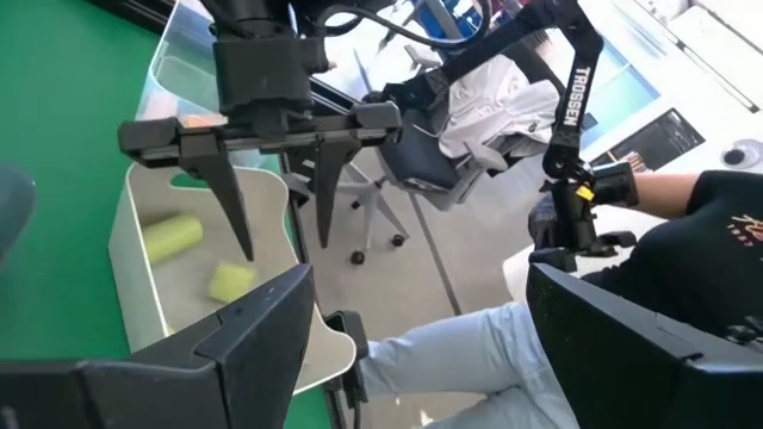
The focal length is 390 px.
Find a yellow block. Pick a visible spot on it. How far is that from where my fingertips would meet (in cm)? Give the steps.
Where the fingertips would meet: at (420, 286), depth: about 11.0 cm
Yellow block: at (171, 236), depth: about 32.1 cm
Forward = object depth - fingertip depth = 32.1 - 11.0 = 21.1 cm
Right of the fingertips: about -18.9 cm
Down from the fingertips: about -0.4 cm
Straight-line distance = sqrt(forward^2 + right^2 + down^2) = sqrt(21.1^2 + (-18.9)^2 + (-0.4)^2) = 28.3 cm
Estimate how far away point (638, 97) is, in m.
3.591
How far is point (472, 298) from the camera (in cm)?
210.7
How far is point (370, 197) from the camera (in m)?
1.874
